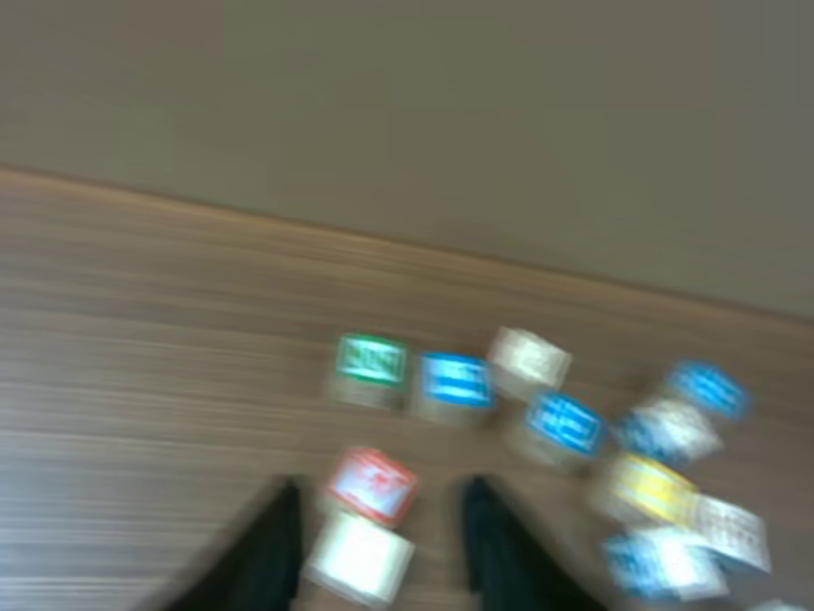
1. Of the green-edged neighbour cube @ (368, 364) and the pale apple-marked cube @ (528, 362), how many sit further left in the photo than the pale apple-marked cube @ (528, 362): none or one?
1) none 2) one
2) one
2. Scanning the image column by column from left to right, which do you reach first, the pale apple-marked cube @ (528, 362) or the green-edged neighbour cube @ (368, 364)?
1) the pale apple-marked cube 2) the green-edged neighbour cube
2) the green-edged neighbour cube
